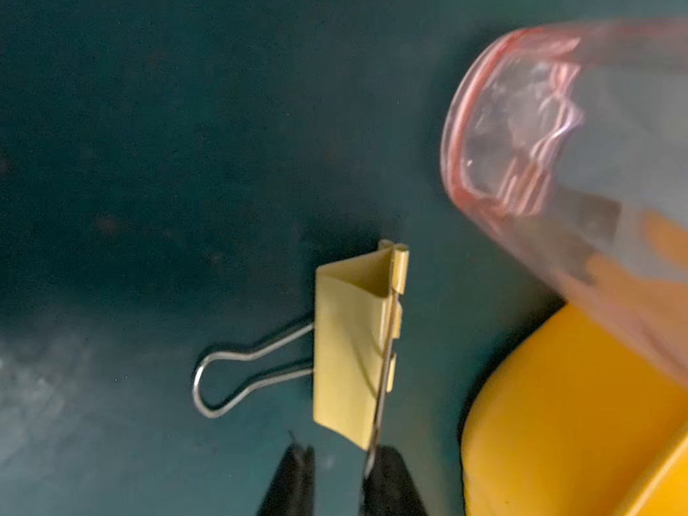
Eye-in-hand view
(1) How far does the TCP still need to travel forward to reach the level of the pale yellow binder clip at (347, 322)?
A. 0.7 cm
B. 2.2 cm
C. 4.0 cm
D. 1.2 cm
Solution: B
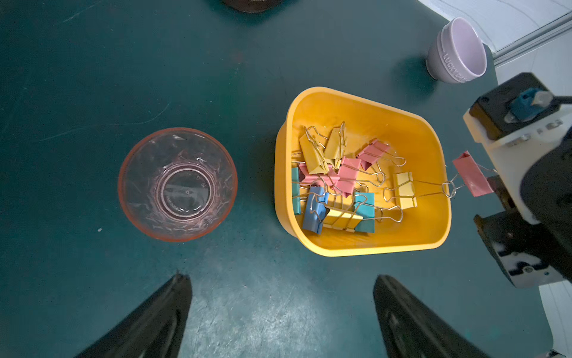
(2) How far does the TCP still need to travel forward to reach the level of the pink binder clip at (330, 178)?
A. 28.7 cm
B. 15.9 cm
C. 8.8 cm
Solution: B
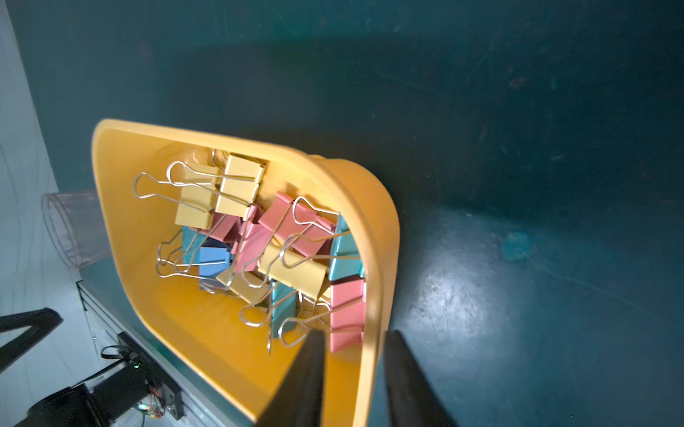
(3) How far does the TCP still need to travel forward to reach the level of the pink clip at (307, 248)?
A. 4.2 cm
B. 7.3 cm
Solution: B
